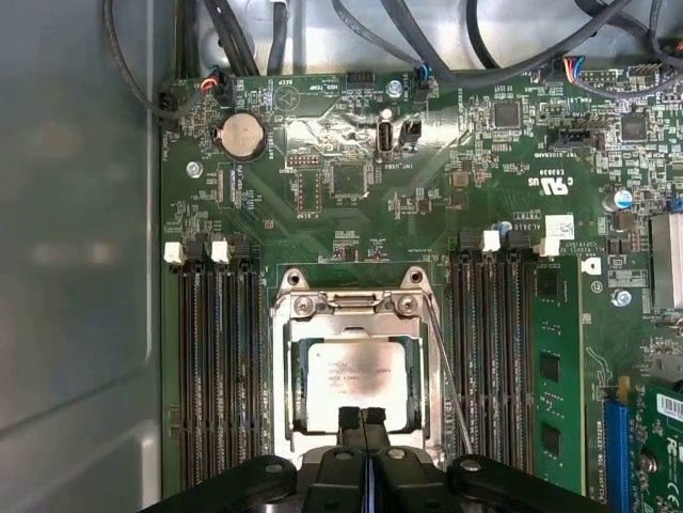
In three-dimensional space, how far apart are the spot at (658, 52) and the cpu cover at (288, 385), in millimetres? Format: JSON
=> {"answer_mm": 221}
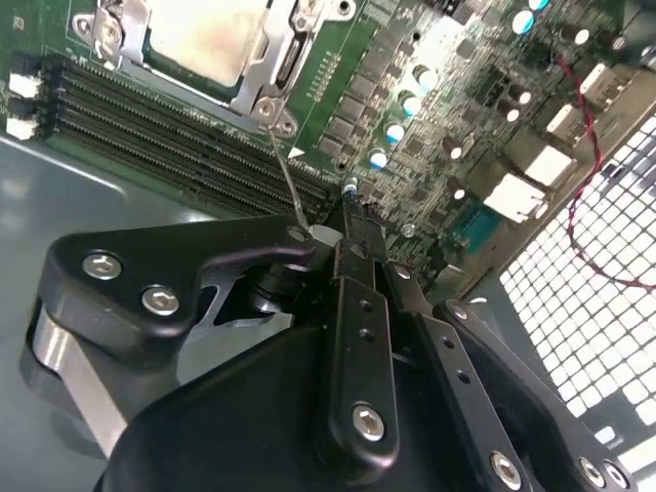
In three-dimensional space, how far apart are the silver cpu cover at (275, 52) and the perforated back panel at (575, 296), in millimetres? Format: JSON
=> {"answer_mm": 152}
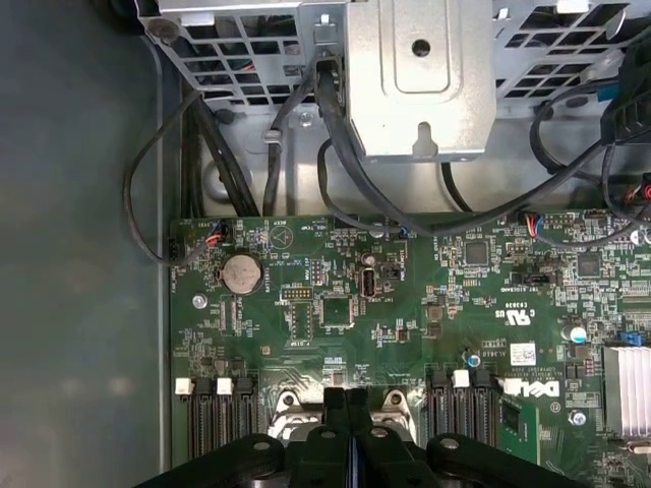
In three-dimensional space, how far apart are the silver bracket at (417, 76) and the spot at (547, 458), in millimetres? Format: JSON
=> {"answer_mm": 199}
